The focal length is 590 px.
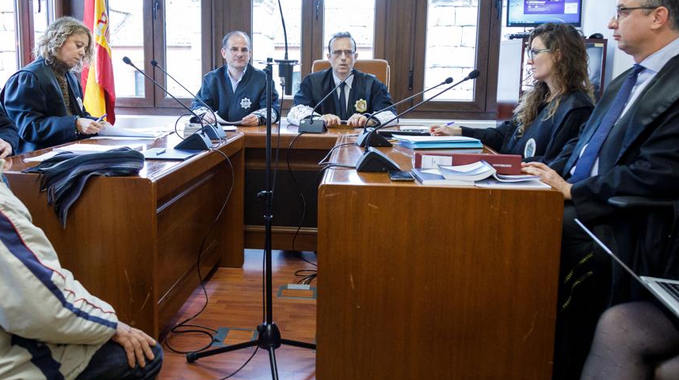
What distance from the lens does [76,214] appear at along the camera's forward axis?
1666 millimetres

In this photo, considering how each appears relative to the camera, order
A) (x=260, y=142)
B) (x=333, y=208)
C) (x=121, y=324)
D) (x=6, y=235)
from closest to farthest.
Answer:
(x=6, y=235) < (x=121, y=324) < (x=333, y=208) < (x=260, y=142)

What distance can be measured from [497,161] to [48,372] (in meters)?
1.30

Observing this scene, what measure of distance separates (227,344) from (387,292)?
85 centimetres

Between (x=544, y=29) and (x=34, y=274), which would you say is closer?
(x=34, y=274)

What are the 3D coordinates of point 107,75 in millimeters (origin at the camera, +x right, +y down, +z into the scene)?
(-1782, -877, 4383)

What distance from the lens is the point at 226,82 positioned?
3.76m

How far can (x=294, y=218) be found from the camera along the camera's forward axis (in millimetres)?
3265

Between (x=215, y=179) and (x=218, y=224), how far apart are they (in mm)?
286

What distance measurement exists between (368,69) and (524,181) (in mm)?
2456

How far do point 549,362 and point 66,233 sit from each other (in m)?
1.41

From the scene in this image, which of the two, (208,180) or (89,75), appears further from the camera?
(89,75)

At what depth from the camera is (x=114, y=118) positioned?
15.1 feet

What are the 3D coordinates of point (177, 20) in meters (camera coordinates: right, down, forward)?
(-1.35, -1.40, 4.76)

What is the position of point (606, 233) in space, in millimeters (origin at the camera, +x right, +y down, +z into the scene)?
(753, 122, 1777)

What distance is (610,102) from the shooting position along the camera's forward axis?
6.59 feet

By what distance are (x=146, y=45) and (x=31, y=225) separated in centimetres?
400

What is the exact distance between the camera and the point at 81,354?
3.67ft

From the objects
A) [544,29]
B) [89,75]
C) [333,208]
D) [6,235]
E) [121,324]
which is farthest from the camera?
[89,75]

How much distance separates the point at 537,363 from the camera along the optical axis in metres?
1.72

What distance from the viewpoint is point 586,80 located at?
249 cm

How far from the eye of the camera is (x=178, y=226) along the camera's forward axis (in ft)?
7.49

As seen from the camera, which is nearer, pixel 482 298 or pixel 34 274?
pixel 34 274
